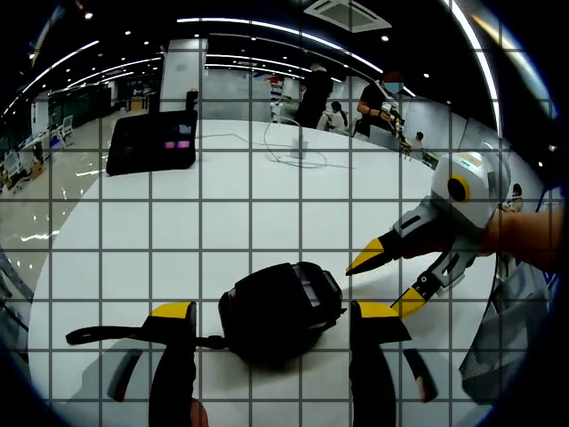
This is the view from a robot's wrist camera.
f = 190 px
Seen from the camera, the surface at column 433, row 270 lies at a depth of 13 centimetres.
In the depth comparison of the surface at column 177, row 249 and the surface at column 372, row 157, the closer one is the surface at column 177, row 249.
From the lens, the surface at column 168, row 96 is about 331 centimetres away.
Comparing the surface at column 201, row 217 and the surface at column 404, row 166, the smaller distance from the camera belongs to the surface at column 201, row 217.
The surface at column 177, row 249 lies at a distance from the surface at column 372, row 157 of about 92 centimetres.
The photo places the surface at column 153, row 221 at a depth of 24 centimetres.
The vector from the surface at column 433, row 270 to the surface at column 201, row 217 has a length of 30 centimetres.
